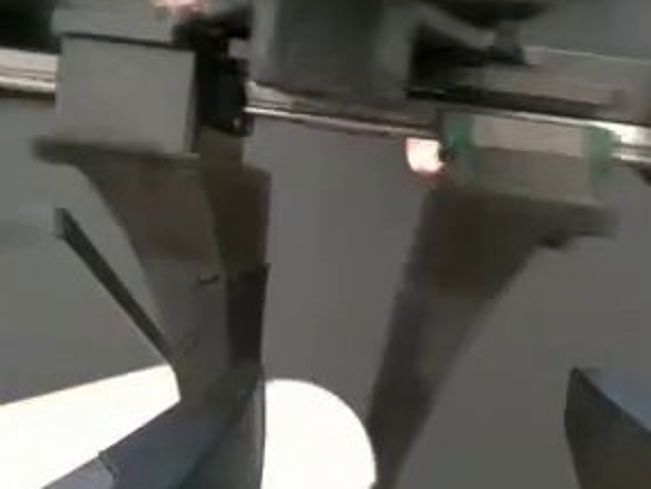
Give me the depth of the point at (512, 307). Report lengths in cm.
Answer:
About 38.2 cm from the camera.
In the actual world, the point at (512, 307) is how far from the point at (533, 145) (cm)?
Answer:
It's about 27.4 cm.
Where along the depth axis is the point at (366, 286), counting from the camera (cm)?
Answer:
Around 39.3 cm.
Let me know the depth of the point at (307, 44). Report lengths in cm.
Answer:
10.7 cm or so.
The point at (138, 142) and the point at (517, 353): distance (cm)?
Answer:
Around 28.6 cm.
